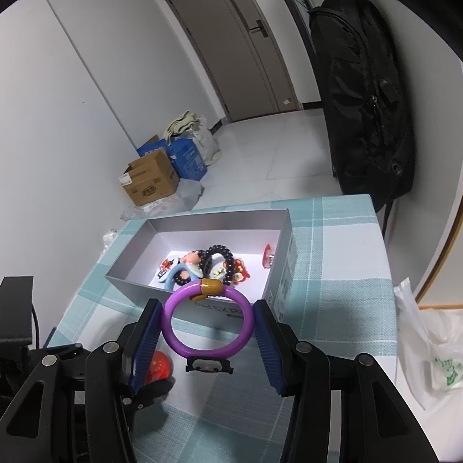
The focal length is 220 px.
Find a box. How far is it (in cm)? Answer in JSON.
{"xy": [150, 179], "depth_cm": 110.3}
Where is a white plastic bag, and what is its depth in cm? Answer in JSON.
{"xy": [183, 199], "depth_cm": 116.5}
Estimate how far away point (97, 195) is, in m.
1.075
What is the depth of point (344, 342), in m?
0.138
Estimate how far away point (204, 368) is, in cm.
9.0
